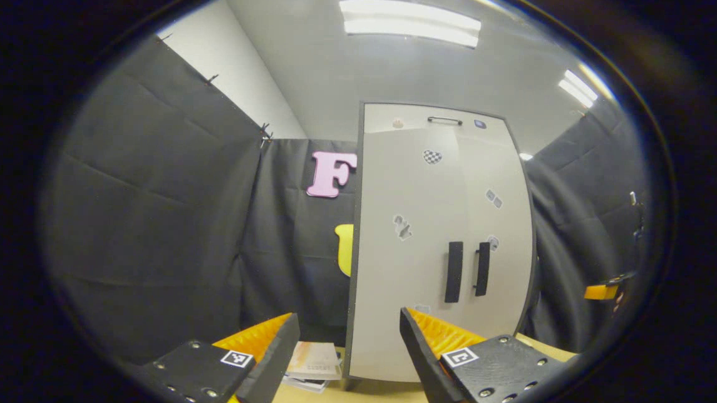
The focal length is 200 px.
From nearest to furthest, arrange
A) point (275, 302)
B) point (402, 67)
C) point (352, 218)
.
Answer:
point (275, 302), point (352, 218), point (402, 67)

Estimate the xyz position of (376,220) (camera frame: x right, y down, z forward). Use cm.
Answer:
(4.7, 5.5, 50.6)

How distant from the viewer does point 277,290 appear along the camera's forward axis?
859mm

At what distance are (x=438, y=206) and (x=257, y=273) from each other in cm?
91.0

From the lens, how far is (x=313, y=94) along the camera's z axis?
209.6 centimetres

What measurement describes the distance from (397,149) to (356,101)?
210.4 cm

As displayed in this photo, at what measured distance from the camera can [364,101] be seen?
662 mm

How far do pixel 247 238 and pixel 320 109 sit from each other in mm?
2202

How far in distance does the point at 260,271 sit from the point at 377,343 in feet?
2.410

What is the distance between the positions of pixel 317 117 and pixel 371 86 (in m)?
0.958

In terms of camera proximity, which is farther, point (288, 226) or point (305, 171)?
point (305, 171)

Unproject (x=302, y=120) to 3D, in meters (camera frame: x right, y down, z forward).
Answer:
(-0.792, -1.354, 2.618)

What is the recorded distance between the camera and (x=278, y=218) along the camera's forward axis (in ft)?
3.343

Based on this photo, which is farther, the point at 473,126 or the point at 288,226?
the point at 288,226

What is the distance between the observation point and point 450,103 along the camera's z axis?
2.070 metres

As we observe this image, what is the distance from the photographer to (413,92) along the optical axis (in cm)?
199.8

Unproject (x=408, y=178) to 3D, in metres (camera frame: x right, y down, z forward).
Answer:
(0.137, -0.072, 0.533)

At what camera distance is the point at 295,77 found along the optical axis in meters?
1.783

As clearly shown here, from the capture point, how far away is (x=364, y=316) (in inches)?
17.01

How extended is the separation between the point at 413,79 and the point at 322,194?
6.028 feet

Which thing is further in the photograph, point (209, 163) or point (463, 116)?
point (209, 163)

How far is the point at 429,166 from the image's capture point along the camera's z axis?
54.0 centimetres

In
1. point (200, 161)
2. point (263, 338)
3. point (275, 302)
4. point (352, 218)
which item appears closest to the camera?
point (263, 338)
